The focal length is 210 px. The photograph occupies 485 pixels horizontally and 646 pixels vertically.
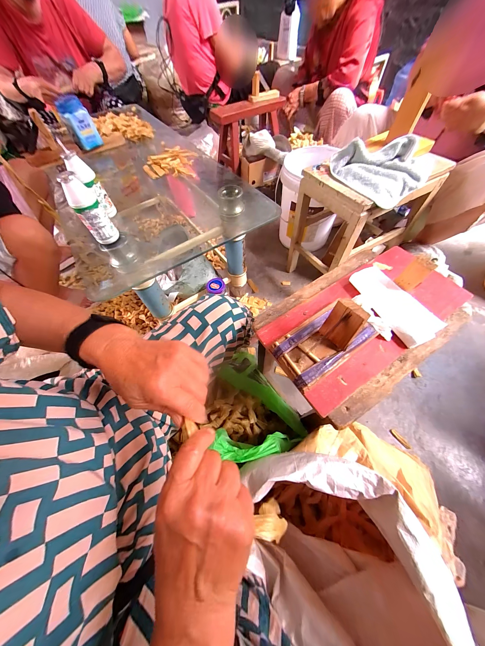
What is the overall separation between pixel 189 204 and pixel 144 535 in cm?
140.2

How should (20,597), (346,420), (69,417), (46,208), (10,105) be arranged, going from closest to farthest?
(20,597) → (69,417) → (346,420) → (46,208) → (10,105)

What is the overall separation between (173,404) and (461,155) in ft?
3.606

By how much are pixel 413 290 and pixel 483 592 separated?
722mm

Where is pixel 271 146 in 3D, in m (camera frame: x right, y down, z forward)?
(0.146, -0.878, 1.027)

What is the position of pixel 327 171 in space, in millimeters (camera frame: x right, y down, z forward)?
(253, -453, 616)

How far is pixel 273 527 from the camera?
187mm

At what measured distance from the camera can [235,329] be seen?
1.356 ft

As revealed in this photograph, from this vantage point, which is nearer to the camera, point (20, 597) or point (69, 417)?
point (20, 597)

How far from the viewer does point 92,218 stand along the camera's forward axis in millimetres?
432

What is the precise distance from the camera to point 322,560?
0.386 metres

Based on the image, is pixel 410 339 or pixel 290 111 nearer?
pixel 410 339

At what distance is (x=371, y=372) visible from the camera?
0.324m

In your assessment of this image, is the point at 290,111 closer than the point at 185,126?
Yes

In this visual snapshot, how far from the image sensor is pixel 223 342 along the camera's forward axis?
1.328ft

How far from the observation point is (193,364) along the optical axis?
0.826 feet

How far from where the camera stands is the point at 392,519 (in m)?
0.267

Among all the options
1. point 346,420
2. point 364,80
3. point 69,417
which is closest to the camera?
point 69,417

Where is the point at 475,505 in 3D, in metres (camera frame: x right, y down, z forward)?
(0.634, 0.495, 0.562)

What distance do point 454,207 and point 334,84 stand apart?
820 millimetres

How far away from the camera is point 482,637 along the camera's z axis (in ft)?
1.337

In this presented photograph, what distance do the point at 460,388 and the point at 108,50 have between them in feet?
6.455

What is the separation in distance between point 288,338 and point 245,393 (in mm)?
268
